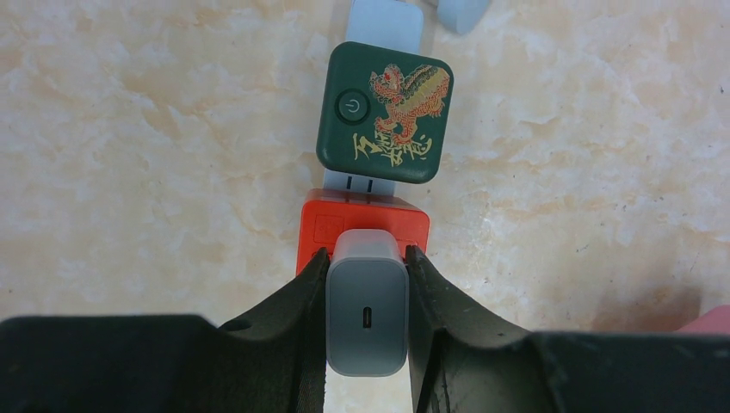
The actual distance between point column 462, row 286 and point column 136, row 101 is close to 9.9 inches.
Point column 632, row 218 is at a depth of 10.5 inches.
Measured from the camera, point column 136, row 101 is 9.4 inches away.
Point column 145, row 254 has a depth from the camera of 9.9 inches.
The picture puts point column 462, row 286 at a depth of 10.5 inches.
Measured from the camera, point column 195, row 119 is 9.6 inches away.
The distance from the camera to point column 568, row 29 is 9.7 inches.
The z-distance from the camera to point column 603, row 111 is 10.0 inches.
